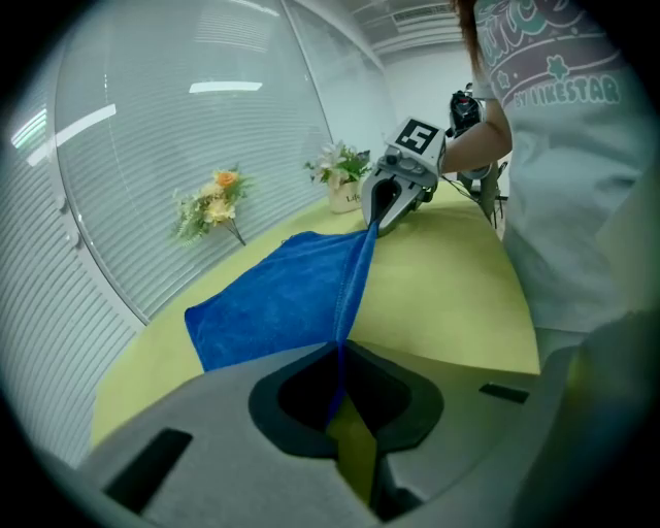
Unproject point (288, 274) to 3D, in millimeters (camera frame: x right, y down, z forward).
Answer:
(-66, 15, 213)

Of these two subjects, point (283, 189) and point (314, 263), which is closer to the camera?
point (314, 263)

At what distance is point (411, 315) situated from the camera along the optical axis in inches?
5.07

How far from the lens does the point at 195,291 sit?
0.290 metres

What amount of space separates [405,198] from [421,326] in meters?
0.194

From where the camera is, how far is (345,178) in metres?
0.372

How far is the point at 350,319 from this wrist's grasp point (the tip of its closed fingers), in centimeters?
2.4

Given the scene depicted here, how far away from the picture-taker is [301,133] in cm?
57.6

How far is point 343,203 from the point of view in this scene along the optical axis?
1.358 ft

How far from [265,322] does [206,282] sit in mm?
283

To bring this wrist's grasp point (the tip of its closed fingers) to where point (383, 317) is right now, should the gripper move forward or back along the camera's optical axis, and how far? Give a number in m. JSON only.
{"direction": "forward", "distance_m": 0.027}

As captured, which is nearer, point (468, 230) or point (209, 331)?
point (209, 331)

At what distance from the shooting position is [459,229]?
0.215 m

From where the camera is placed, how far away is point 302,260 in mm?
235

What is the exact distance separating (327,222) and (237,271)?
0.818 feet

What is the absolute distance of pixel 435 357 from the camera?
9.3 centimetres

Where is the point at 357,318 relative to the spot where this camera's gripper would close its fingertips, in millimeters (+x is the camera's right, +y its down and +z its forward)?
(13, -2, 34)

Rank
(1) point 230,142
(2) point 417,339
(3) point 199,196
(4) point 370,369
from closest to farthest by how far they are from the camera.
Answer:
1. (4) point 370,369
2. (2) point 417,339
3. (3) point 199,196
4. (1) point 230,142

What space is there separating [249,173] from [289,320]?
0.526 m

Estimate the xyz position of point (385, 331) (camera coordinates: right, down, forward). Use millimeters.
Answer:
(43, 58, 124)

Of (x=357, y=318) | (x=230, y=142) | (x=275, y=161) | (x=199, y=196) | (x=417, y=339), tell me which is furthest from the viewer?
(x=275, y=161)

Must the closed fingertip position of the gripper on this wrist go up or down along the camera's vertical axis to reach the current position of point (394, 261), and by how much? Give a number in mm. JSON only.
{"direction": "up", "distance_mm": 57}

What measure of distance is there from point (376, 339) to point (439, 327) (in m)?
0.054

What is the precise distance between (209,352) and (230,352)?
0.036 metres

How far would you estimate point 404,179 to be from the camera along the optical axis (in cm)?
22.5

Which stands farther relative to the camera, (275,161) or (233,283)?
(275,161)

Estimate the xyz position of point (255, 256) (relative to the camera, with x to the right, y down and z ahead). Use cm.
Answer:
(-19.0, -1.9, 34.7)
